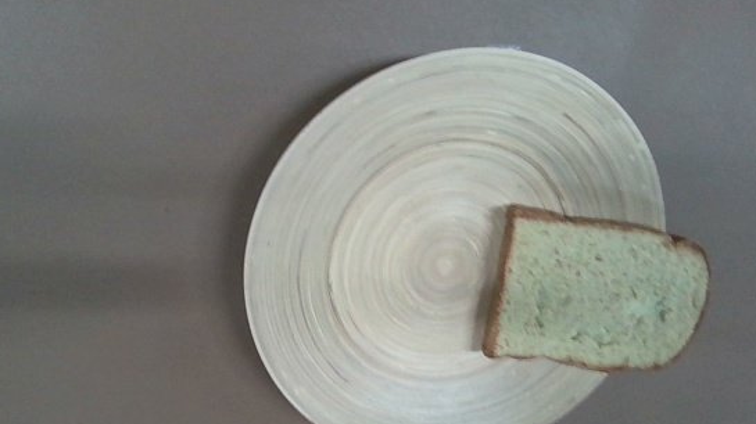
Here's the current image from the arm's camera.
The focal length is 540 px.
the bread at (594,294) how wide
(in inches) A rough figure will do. 6 in wide.
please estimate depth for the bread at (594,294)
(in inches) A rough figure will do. Estimated at 15 in.
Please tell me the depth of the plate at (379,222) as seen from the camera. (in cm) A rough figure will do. About 38 cm from the camera.
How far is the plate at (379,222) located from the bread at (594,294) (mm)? About 164 mm.
